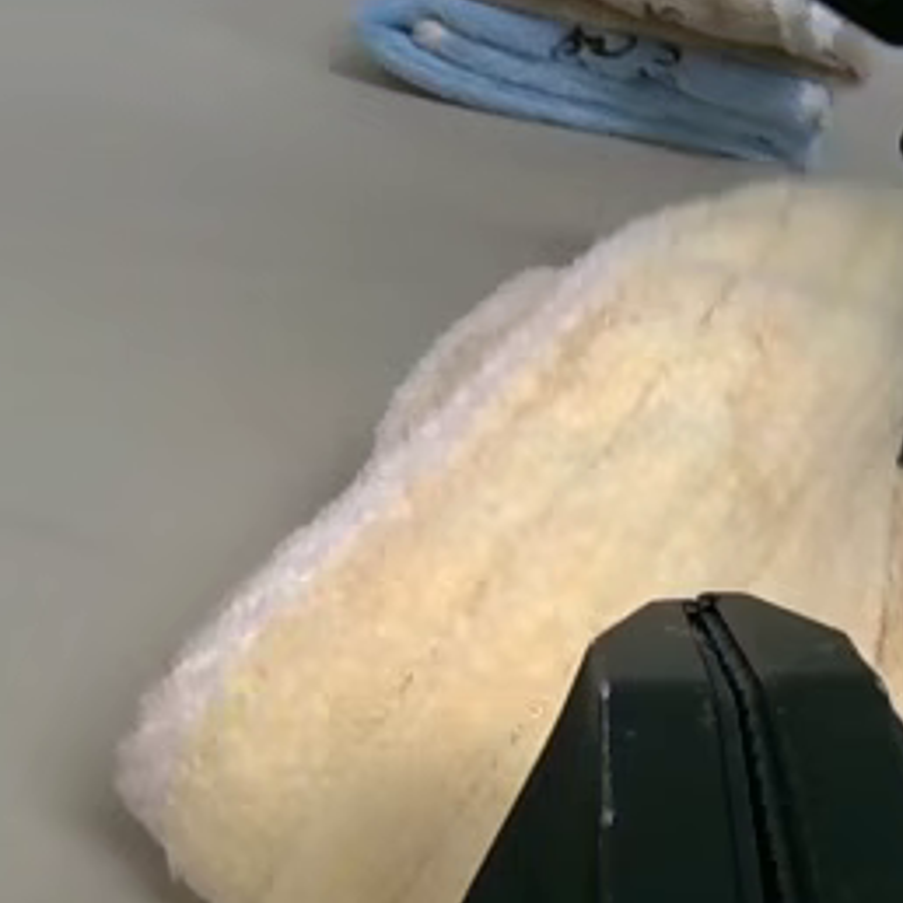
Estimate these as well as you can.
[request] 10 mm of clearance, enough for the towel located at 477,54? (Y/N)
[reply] N
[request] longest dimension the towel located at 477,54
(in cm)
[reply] approximately 15.2 cm
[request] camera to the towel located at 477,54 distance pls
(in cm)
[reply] approximately 44.2 cm
